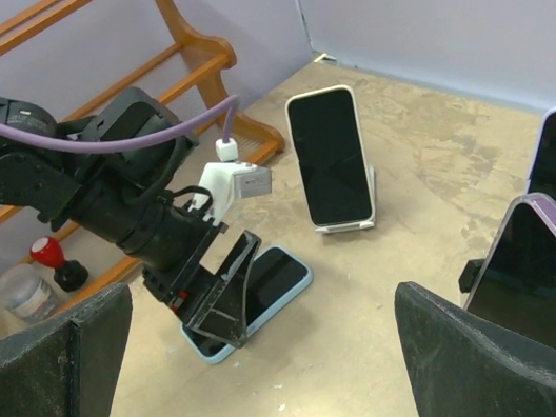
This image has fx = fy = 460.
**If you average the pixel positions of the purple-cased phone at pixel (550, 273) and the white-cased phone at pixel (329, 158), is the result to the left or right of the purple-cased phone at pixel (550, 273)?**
Left.

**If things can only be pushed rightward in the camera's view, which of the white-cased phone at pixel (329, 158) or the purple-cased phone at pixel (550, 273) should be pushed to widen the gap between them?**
The purple-cased phone.

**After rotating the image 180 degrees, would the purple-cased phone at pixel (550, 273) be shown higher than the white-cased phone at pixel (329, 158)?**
Yes.

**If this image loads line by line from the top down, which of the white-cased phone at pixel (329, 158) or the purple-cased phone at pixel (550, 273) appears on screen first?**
The white-cased phone.

